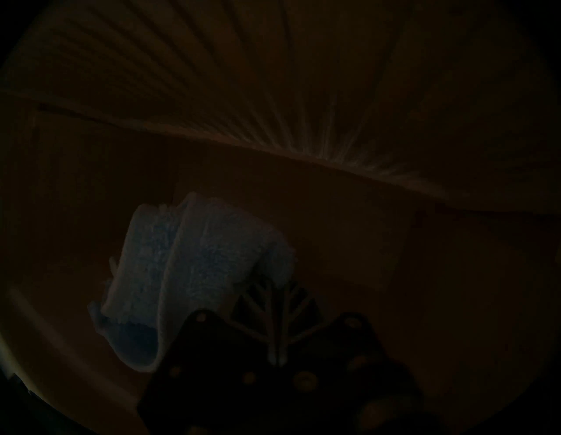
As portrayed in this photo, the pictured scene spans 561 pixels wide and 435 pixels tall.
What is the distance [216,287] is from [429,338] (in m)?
0.190

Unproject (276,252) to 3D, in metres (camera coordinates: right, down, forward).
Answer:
(0.000, 0.019, 0.113)

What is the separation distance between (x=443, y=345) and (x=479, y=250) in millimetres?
81

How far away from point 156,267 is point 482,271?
0.705 feet

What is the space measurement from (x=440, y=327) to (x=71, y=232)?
383 millimetres

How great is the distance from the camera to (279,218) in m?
0.323

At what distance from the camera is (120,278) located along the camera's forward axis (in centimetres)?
9.9

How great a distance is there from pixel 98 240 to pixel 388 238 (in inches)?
15.34

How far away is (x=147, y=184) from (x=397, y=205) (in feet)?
1.191

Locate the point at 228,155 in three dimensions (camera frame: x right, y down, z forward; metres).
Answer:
(-0.075, -0.094, 0.325)

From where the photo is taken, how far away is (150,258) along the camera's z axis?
10.1 centimetres

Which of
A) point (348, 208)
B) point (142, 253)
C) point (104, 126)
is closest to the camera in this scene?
point (142, 253)

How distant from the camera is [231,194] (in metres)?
0.330

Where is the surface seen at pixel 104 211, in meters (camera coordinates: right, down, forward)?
(-0.217, -0.006, 0.242)

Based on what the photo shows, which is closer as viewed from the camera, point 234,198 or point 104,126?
point 104,126

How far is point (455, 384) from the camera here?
108 mm

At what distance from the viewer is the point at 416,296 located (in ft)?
0.709

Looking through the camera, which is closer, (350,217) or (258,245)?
(258,245)

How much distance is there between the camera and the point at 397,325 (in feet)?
0.704

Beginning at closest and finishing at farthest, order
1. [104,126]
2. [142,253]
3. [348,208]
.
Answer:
[142,253] < [104,126] < [348,208]

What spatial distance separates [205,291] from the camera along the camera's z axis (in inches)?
3.94

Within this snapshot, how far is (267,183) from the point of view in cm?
32.0

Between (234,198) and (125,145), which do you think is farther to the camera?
(234,198)
